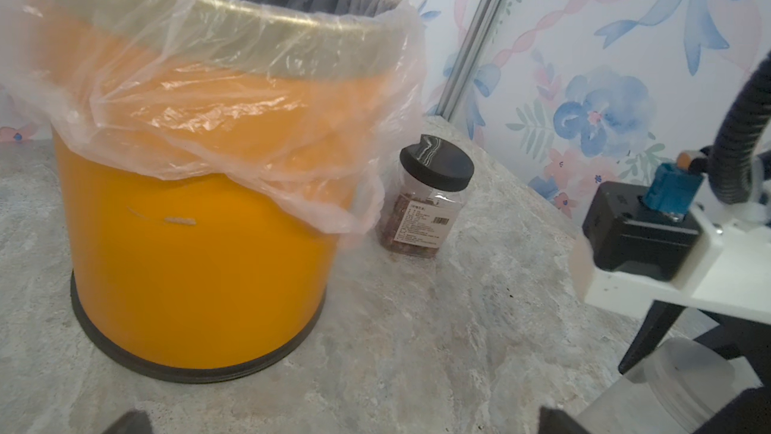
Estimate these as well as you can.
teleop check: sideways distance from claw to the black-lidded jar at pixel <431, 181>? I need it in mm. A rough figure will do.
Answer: right by 92
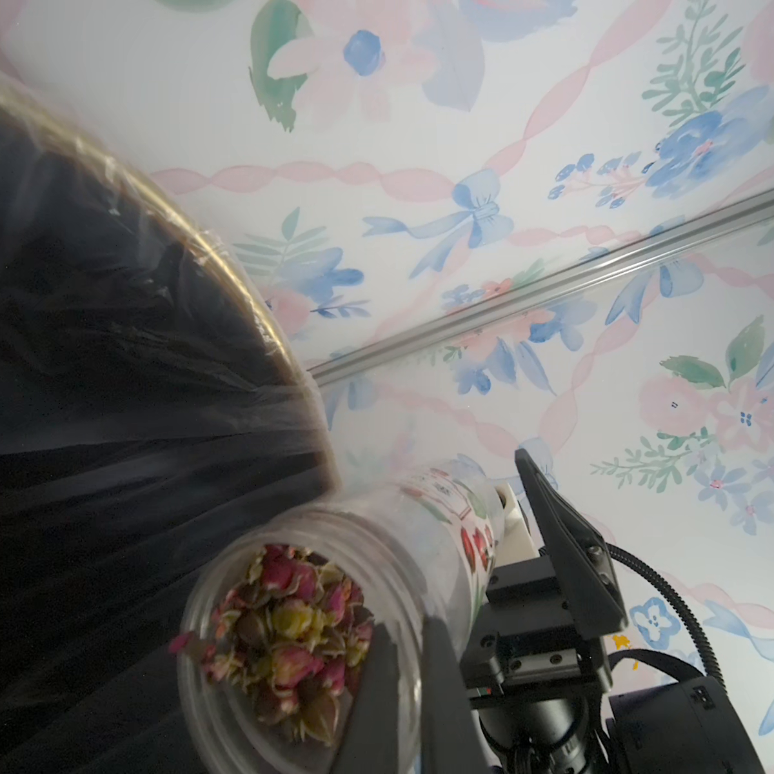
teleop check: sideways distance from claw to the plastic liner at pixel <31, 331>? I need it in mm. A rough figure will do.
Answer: left by 150
